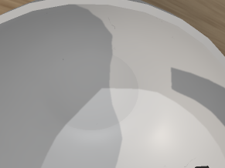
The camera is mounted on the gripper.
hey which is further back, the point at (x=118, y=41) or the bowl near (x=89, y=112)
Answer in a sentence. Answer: Of the point at (x=118, y=41) and the bowl near (x=89, y=112), the one farther from the camera is the bowl near (x=89, y=112).
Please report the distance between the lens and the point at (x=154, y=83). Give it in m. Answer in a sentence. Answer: From the viewpoint of this photo, the point at (x=154, y=83) is 0.181 metres away.
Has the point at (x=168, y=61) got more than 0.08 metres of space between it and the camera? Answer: yes
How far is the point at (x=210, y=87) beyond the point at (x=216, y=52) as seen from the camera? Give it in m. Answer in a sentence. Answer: The point at (x=210, y=87) sits deeper in the scene than the point at (x=216, y=52), by 0.039 metres.
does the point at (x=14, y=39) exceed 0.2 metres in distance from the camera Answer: no
